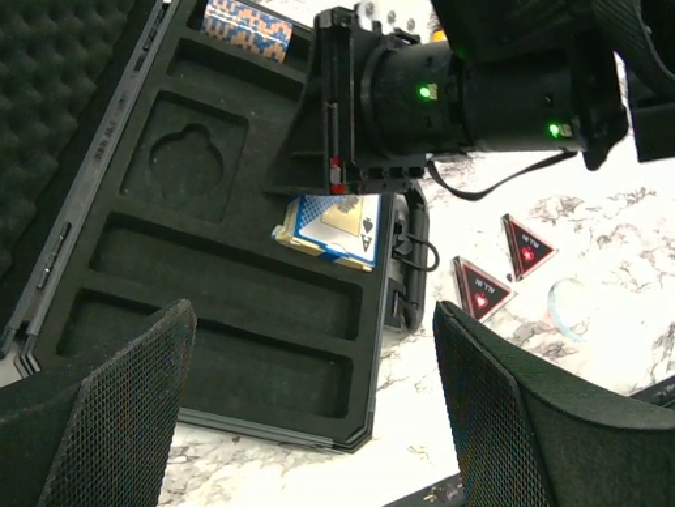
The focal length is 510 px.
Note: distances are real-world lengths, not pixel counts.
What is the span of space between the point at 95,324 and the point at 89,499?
0.766 ft

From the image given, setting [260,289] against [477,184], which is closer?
[260,289]

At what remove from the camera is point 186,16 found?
15.22 inches

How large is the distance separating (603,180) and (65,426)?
657mm

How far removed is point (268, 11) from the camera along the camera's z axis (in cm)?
40.5

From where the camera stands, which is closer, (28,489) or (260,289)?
(28,489)

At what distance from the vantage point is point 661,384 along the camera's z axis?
20.55 inches

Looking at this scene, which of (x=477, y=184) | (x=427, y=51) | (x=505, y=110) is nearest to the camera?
(x=505, y=110)

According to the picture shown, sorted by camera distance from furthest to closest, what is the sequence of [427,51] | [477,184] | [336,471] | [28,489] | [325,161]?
[477,184] → [336,471] → [325,161] → [427,51] → [28,489]

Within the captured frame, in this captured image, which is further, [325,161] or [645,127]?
[325,161]

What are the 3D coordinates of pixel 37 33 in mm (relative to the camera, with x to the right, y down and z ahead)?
(-187, -137, 312)

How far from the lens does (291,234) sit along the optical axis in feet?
1.116

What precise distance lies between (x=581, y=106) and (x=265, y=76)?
269mm

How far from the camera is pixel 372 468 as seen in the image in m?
0.372

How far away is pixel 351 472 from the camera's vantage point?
364 mm

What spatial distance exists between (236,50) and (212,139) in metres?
0.081

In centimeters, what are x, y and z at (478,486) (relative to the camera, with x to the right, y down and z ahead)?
(3.0, 4.9, 10.7)

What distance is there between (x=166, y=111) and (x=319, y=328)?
19.0 cm

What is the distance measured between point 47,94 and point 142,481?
0.953 feet

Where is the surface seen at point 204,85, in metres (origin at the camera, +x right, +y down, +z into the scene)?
(-0.104, -0.131, 0.397)

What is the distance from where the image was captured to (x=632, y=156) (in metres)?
0.660

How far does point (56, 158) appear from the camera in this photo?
31.7 cm

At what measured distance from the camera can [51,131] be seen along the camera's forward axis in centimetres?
31.5
